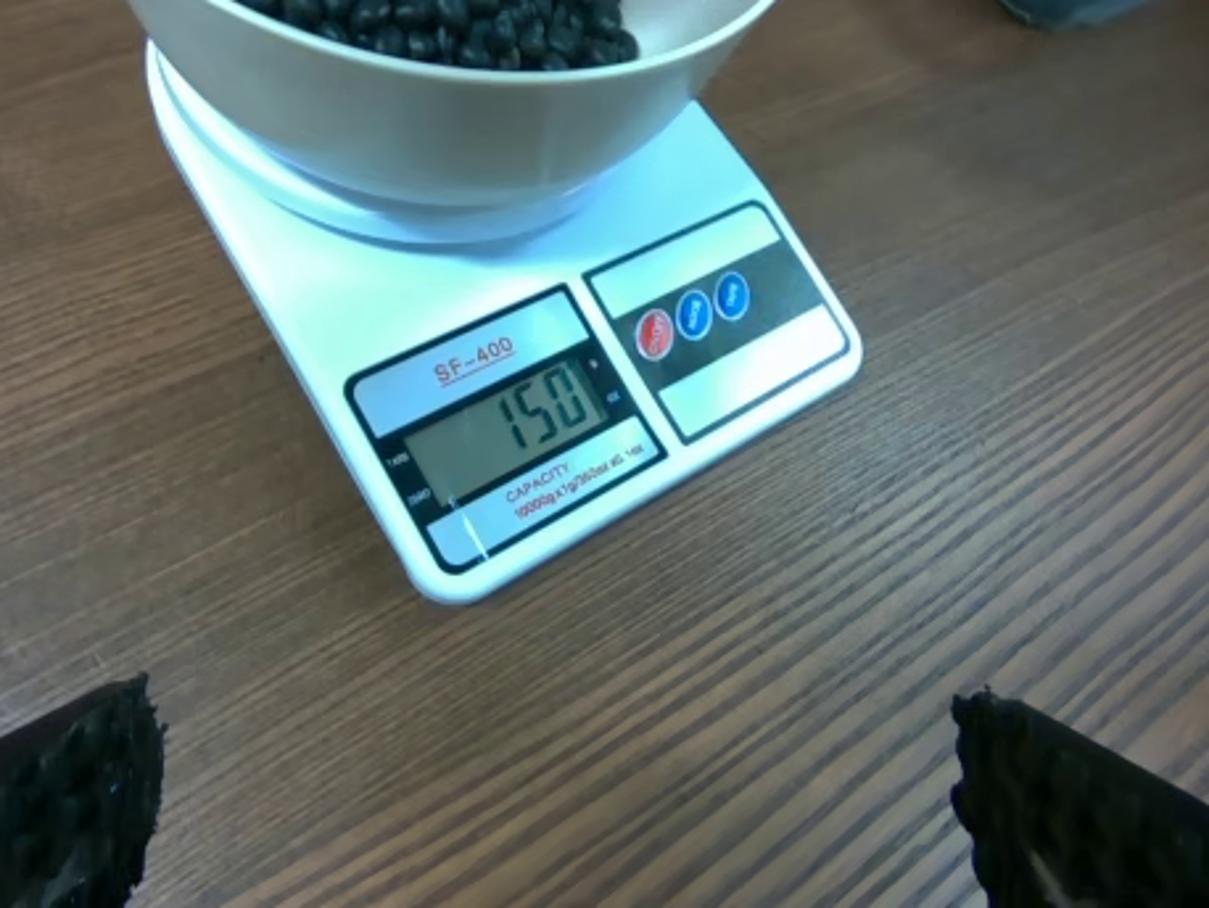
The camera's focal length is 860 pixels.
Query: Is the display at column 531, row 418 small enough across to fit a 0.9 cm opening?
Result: No.
